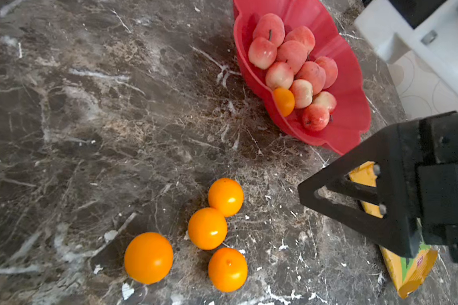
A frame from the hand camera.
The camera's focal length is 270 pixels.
<question>Quick one: tapping the small orange fruit located at (149, 250) to move it farther from the marble located at (55, 108). right or left side, as seen in the image?</question>
<answer>left</answer>
<question>In image terms, which way, right or left, should the gripper shift to go from the small orange fruit located at (149, 250) over to the marble located at (55, 108)?</question>
<answer>left</answer>
